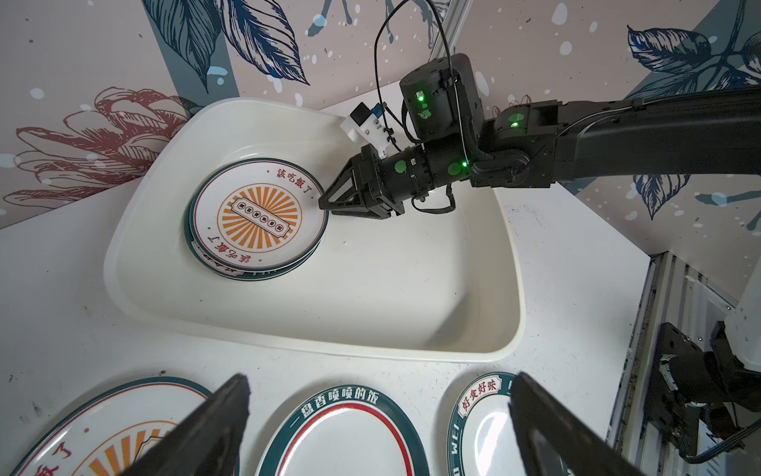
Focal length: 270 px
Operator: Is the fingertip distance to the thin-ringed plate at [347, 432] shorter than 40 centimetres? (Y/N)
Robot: Y
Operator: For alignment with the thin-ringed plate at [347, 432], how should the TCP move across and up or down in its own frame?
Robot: 3.3 centimetres to the left and 23.0 centimetres down
